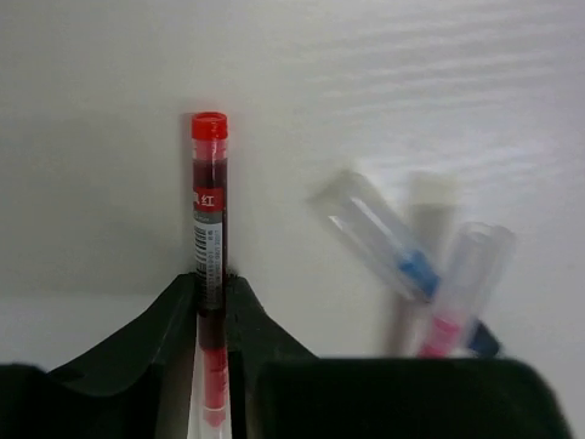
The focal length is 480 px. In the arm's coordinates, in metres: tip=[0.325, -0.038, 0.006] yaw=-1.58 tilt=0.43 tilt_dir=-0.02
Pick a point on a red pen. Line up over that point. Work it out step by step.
Red pen: at (208, 125)
Where the gripper would land: (208, 285)
Gap right in the picture ≈ 0.002 m
Gap up in the picture ≈ 0.053 m
Picture right, in the arm's axes = (cos(yaw), sin(yaw)) = (cos(-1.58), sin(-1.58)) = (-0.009, -1.000)
Picture up, in the arm's axes = (-sin(yaw), cos(yaw)) = (1.000, -0.009)
Move = gap right × picture right + gap up × picture up = 0.002 × (-0.009, -1.000) + 0.053 × (1.000, -0.009) = (0.053, -0.002) m
Goal = tip + move = (0.325, -0.038) + (0.053, -0.002) = (0.378, -0.040) m
Length of the move = √(0.053² + (-0.002)²) = 0.053 m
Already lined up (within 0.02 m)? 0.053 ≥ 0.02, so no
